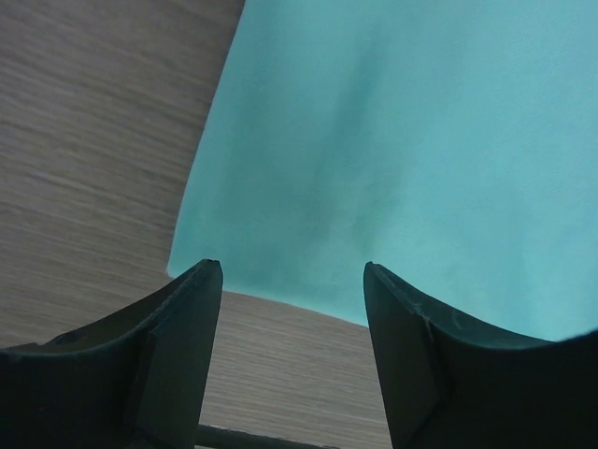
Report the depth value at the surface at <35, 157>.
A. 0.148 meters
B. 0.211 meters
A

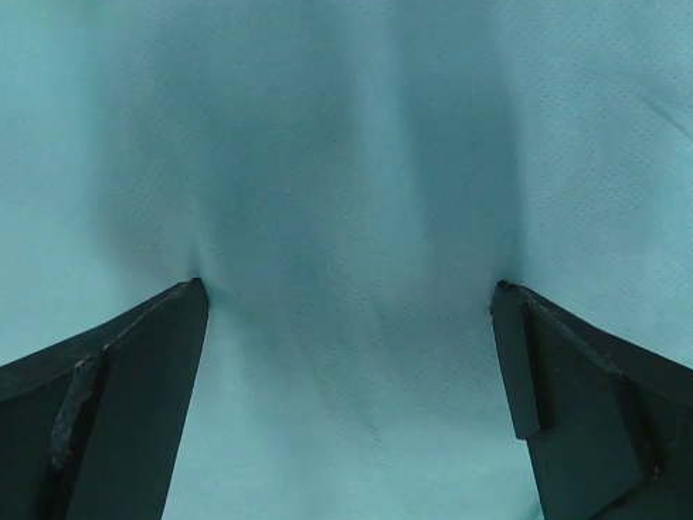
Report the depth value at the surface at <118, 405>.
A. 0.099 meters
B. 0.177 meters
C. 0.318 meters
A

